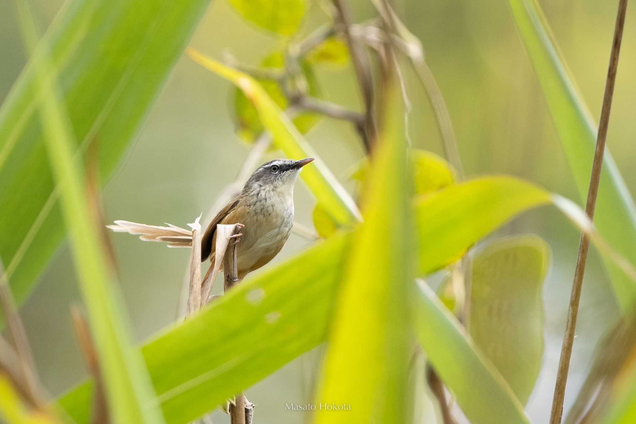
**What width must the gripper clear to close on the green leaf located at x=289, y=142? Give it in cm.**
1.5

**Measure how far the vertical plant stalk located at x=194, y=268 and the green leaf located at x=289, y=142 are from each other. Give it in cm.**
9.8

